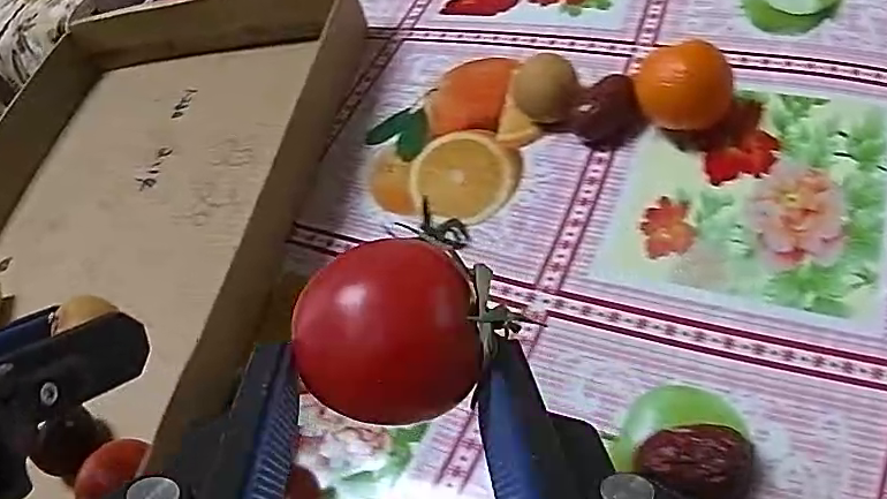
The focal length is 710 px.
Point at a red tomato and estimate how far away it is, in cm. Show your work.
Position in the image: (388, 330)
Endpoints: (330, 411), (456, 253)
Apparent size = √((456 − 330)² + (411 − 253)²) = 202 px
Physical size ≈ 3.4 cm
Depth = focal length × physical size / apparent size = 710 × 3.4 / 202 = 12.0 cm
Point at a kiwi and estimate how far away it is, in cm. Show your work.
Position in the image: (544, 84)
Endpoints: (525, 118), (566, 59)
Apparent size = √((566 − 525)² + (118 − 59)²) = 72 px
Physical size ≈ 2.7 cm
Depth = focal length × physical size / apparent size = 710 × 2.7 / 72 = 26.6 cm
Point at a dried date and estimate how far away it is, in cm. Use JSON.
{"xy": [694, 459], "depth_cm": 15.4}
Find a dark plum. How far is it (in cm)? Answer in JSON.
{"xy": [607, 111], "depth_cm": 24.8}
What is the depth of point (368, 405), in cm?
11.2
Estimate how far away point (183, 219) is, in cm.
30.5
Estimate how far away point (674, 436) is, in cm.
16.2
